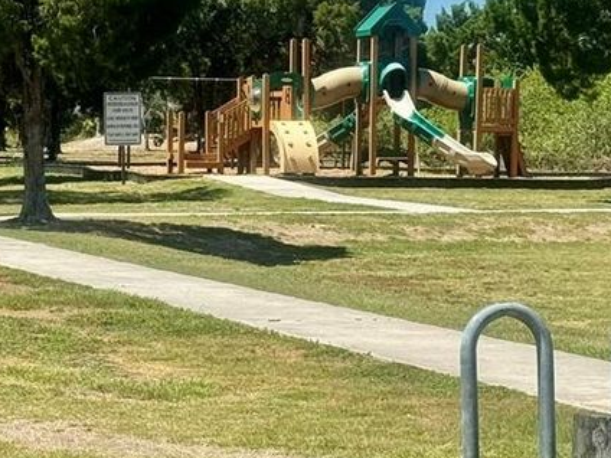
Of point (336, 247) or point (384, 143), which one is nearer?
point (336, 247)

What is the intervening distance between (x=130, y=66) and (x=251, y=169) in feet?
62.5

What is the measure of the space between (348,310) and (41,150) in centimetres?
1150

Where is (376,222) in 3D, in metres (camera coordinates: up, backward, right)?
(0.11, -29.35, 1.20)

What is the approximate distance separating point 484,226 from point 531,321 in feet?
75.9

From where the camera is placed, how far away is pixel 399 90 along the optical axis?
47112 millimetres

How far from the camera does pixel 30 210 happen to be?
89.3ft

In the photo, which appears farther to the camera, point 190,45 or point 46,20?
point 190,45

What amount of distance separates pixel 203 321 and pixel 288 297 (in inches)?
115

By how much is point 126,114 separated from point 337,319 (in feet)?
67.7

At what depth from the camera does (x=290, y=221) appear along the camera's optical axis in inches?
1161

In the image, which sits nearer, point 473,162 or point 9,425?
point 9,425

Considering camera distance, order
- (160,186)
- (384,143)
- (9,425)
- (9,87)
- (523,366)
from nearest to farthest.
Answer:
(9,425), (523,366), (9,87), (160,186), (384,143)

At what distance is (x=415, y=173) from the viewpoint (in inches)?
1954

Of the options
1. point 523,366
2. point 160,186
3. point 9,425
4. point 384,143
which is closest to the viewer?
point 9,425

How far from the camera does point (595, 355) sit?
45.9 feet

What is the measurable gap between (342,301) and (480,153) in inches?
1164

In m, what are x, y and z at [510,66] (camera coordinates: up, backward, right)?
(5.16, -55.15, 6.54)

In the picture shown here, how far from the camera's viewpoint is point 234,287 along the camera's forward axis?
1881 centimetres

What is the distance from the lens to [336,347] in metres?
13.8

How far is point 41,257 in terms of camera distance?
21471 millimetres

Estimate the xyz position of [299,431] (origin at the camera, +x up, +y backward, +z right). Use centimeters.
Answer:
(-117, -1008, -4)

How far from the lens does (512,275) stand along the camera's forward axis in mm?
23297
